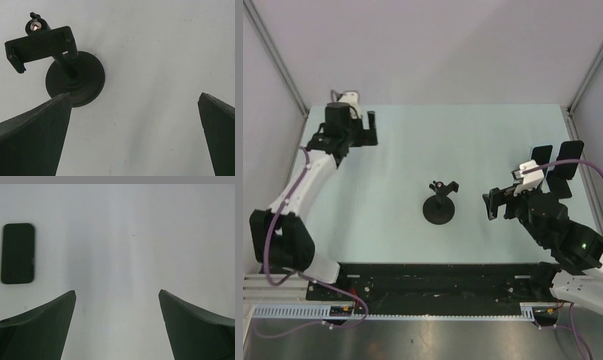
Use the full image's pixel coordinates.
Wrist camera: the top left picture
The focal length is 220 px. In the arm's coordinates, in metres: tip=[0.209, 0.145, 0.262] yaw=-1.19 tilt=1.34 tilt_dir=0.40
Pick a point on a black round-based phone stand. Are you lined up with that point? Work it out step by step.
Black round-based phone stand: at (68, 75)
Spot straight below the gripper: (144, 147)
Gap right in the picture ≈ -0.132 m
Gap up in the picture ≈ 0.119 m
Picture right, in the arm's axes = (cos(yaw), sin(yaw)) = (cos(-1.19), sin(-1.19)) = (0.372, -0.928)
Picture up, in the arm's axes = (-sin(yaw), cos(yaw)) = (0.928, 0.372)
Move = gap right · picture right + gap up · picture up = -0.132 · (0.372, -0.928) + 0.119 · (0.928, 0.372) = (0.061, 0.167) m
Goal = tip + move = (0.209, 0.145) + (0.061, 0.167) = (0.270, 0.312) m
Distance to move = √(0.061² + 0.167²) = 0.178 m
Lined up (within 0.02 m)? 0.178 ≥ 0.02, so no
